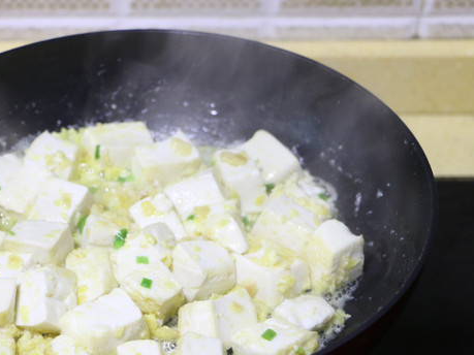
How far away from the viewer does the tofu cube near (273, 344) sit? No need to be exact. 54 cm
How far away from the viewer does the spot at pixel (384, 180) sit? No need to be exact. 60 cm
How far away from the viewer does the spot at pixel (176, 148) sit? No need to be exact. 65 cm
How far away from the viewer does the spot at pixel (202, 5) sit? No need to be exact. 71 cm
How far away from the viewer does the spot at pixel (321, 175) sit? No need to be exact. 65 cm
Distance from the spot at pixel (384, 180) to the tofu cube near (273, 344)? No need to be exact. 13 cm
